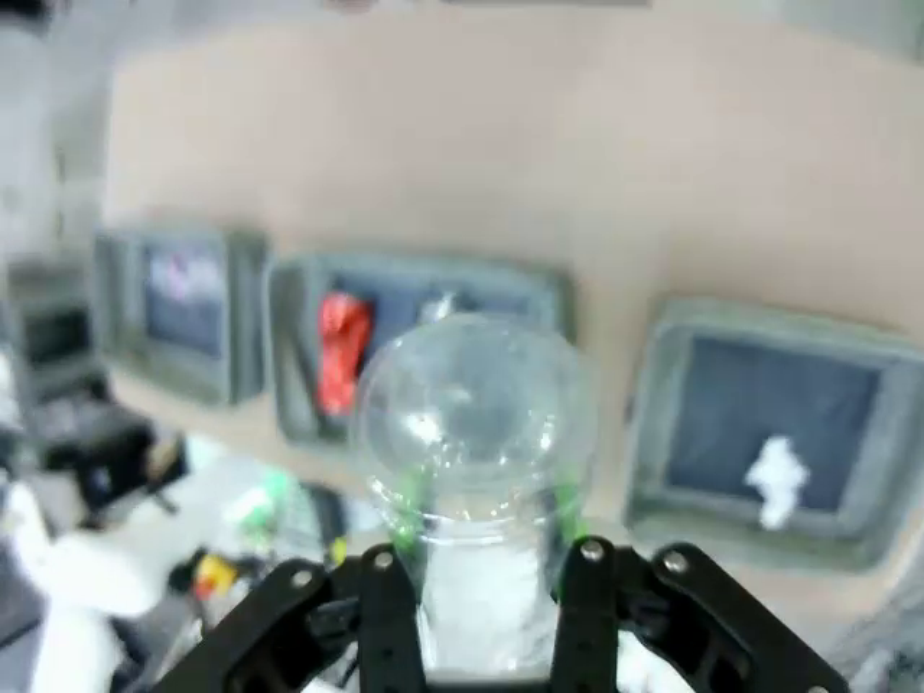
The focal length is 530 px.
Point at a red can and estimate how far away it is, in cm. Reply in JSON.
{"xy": [340, 348], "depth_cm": 53.8}
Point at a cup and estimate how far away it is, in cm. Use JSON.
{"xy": [477, 419], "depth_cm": 10.8}
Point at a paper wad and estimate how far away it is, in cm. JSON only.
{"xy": [776, 478], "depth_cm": 42.2}
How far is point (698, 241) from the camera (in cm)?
43.3
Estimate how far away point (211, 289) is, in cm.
63.8
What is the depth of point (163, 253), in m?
0.657
